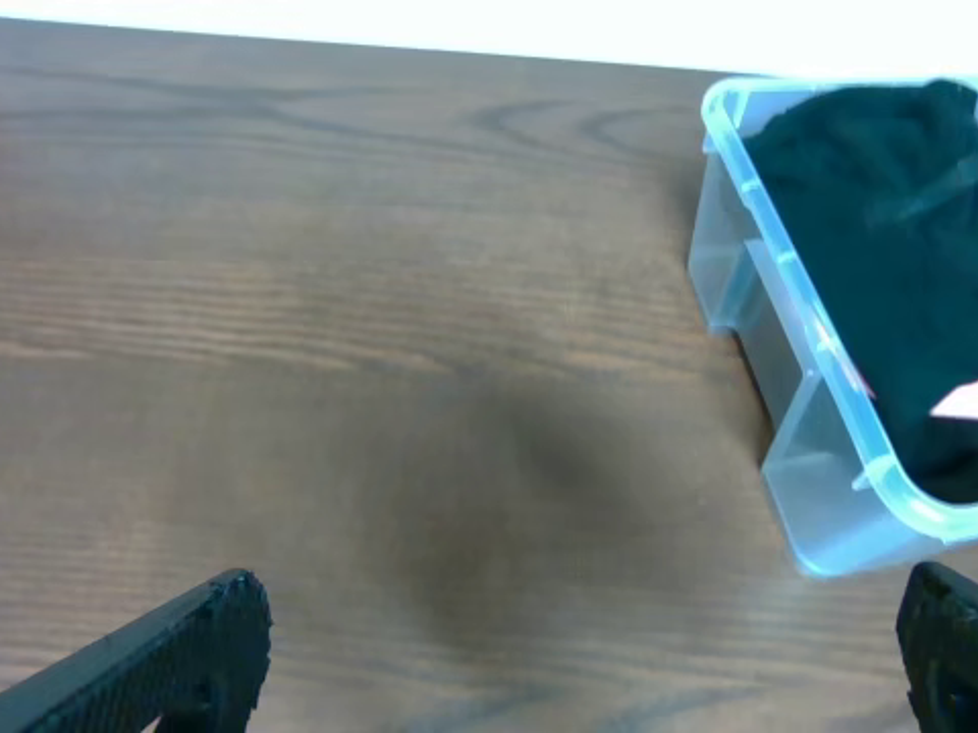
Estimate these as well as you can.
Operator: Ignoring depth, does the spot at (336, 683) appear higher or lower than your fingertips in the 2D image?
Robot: lower
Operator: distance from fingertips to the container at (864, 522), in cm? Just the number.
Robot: 24.2
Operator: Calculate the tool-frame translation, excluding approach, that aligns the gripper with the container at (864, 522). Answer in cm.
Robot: 13.2 right, 11.9 down
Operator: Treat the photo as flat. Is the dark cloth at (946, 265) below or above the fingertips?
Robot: above
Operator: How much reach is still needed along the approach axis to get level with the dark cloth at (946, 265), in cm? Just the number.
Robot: 22.7
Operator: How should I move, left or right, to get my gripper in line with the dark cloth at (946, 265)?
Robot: right
